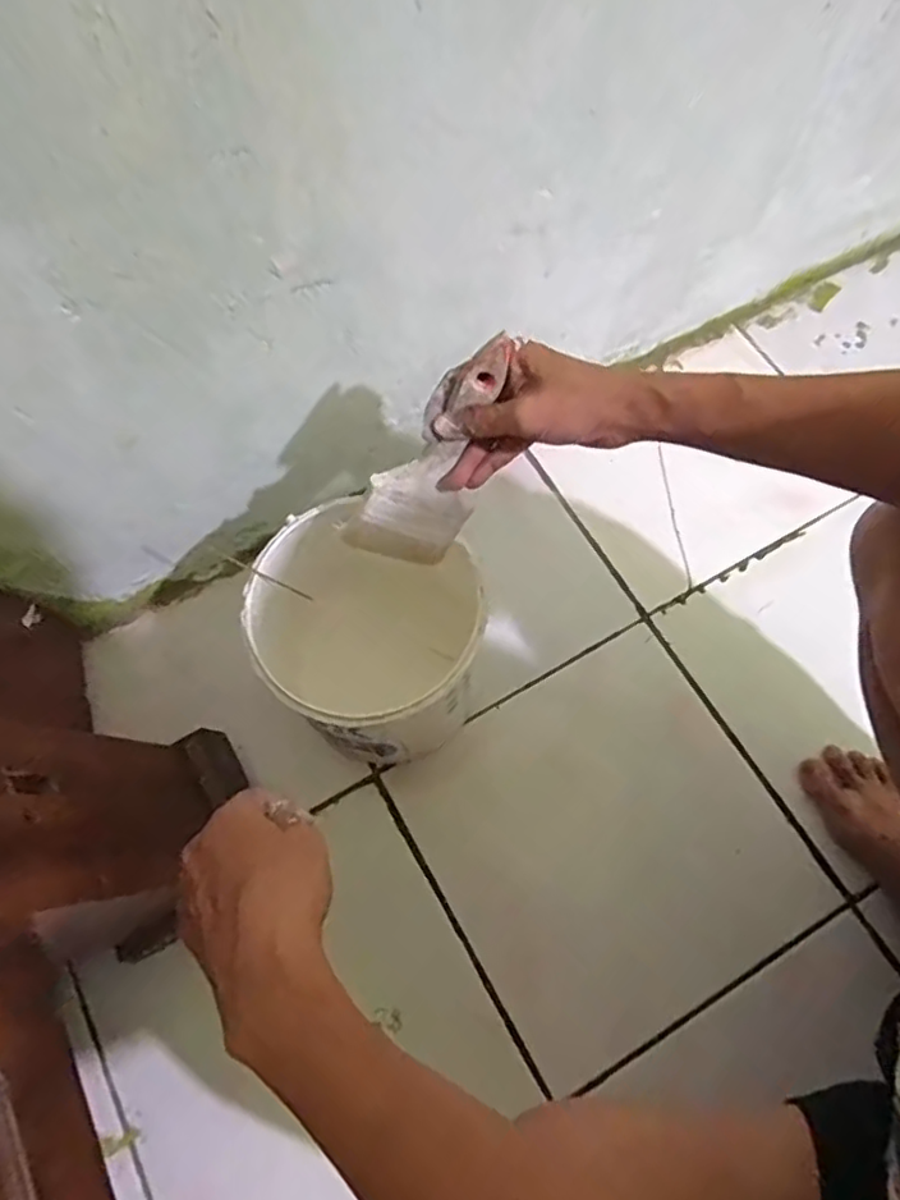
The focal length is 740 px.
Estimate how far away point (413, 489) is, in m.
0.480
